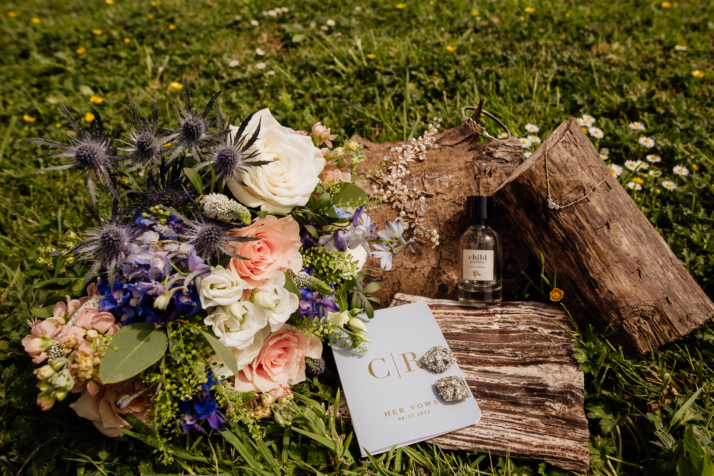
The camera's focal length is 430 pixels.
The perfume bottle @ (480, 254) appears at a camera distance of 0.436 m.
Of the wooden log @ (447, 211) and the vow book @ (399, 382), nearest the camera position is the vow book.
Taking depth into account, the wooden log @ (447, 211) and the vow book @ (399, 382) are 0.198 m apart.
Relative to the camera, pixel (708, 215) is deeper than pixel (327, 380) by 0.117 m.
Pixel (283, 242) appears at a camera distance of 0.338 m.
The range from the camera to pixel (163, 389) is 0.330 m.
